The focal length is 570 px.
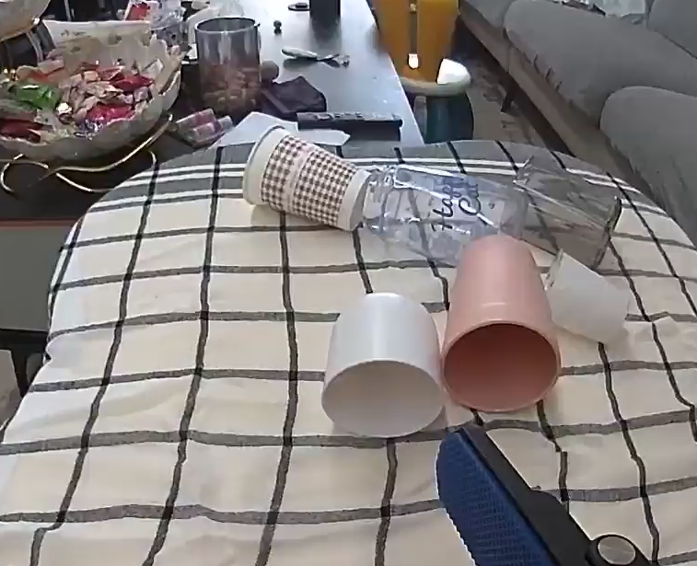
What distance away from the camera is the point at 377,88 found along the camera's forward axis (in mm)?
956

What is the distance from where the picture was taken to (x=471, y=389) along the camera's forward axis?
342 mm

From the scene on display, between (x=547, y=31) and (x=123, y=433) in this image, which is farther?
(x=547, y=31)

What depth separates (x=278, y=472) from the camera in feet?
0.986

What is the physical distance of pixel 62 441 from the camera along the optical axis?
29.7cm

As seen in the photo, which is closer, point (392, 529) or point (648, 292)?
point (392, 529)

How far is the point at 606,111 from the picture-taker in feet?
3.728

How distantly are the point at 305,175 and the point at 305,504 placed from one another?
25.6 centimetres

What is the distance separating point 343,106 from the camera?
2.878 ft

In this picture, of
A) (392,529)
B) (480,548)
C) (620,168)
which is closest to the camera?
(480,548)

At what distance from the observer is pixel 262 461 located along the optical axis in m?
0.305

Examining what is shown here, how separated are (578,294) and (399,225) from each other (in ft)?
0.505

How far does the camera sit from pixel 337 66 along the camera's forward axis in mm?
1036

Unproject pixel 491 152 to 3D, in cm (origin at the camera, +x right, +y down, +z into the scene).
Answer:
(16.0, -13.8, 59.5)

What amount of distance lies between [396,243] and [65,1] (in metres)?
2.501

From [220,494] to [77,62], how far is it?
73.5 centimetres

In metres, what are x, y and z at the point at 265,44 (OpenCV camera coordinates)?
(-0.159, -0.510, 1.130)

